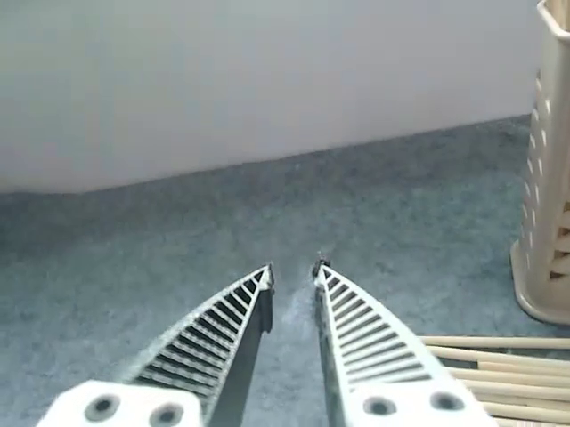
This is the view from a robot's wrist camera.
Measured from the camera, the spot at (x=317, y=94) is 43 cm away.
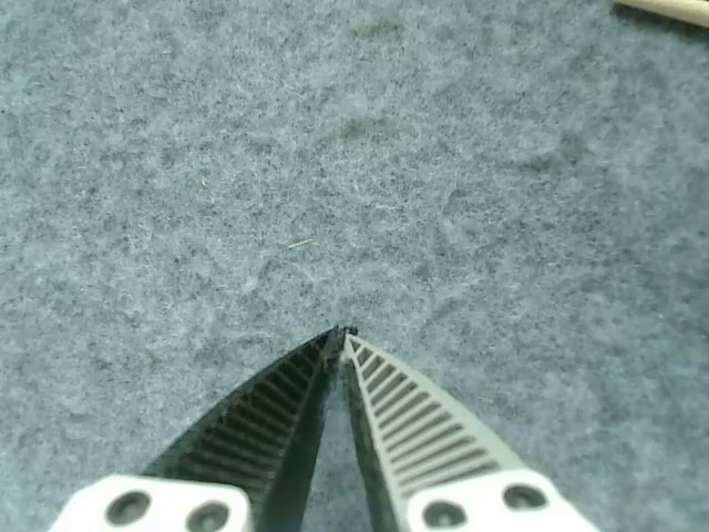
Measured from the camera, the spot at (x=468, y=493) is 7 cm away.
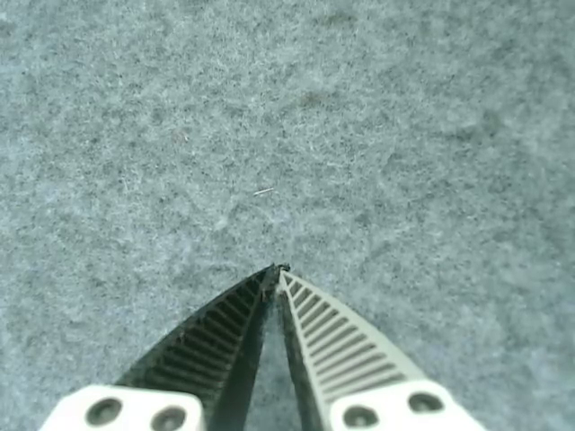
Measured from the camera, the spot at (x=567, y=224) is 13 cm away.
